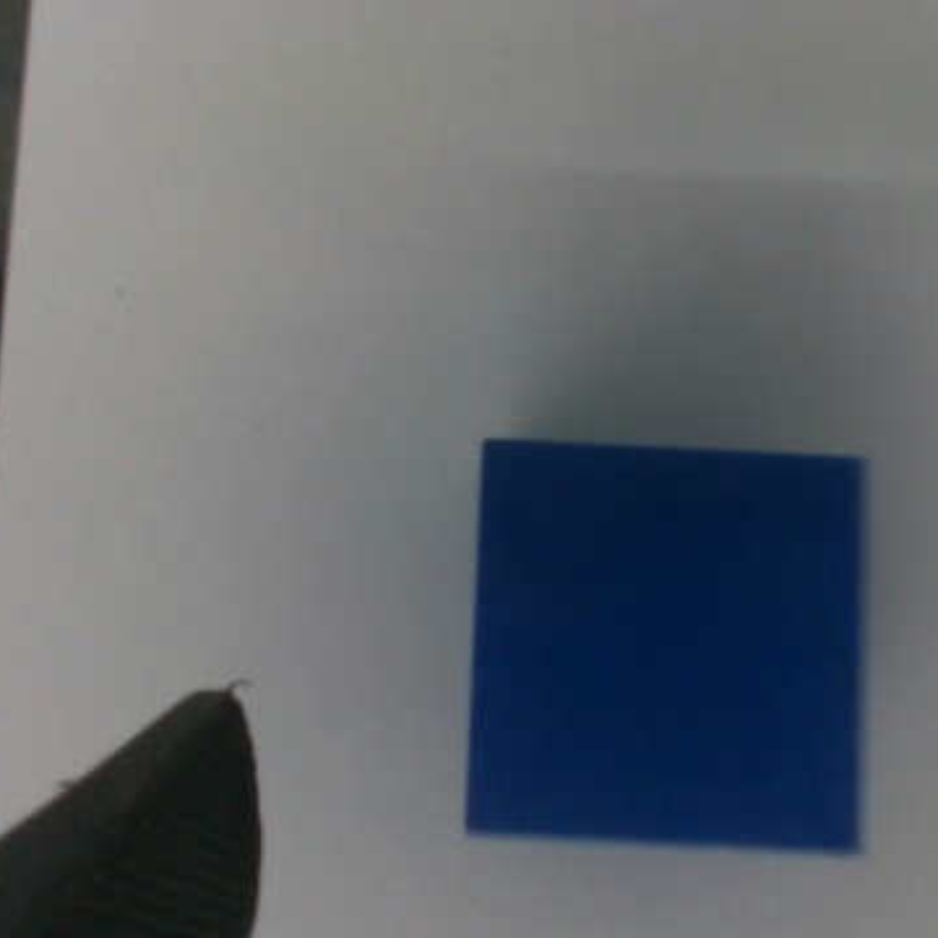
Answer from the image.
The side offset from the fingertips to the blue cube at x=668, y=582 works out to 9 mm to the right.
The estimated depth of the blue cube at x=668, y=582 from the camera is 162 mm.
